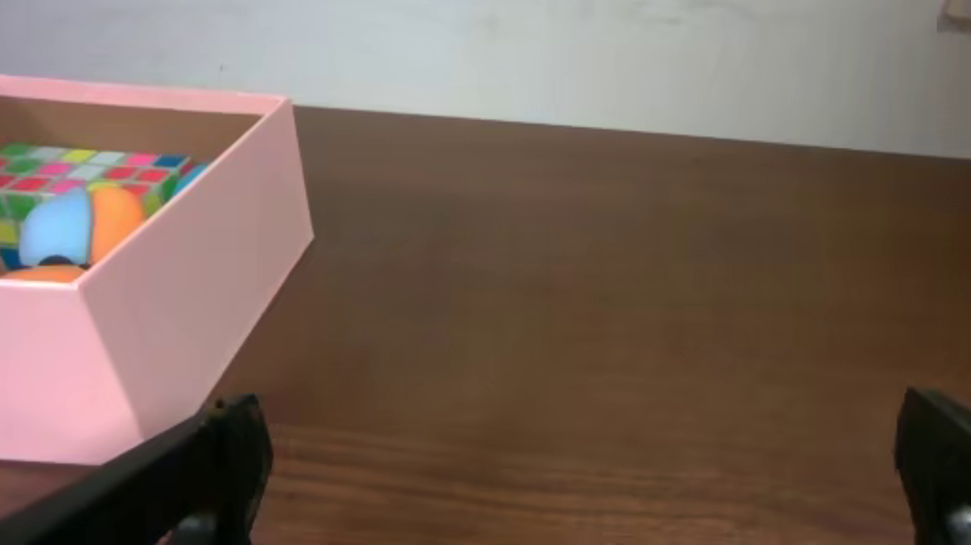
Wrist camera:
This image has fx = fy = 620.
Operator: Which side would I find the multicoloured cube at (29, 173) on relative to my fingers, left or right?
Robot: left
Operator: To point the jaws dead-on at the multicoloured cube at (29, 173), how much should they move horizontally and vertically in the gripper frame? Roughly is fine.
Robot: left 32 cm and down 6 cm
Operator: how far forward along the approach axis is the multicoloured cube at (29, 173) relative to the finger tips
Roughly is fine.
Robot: approximately 26 cm
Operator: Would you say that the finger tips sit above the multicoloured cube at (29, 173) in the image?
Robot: no
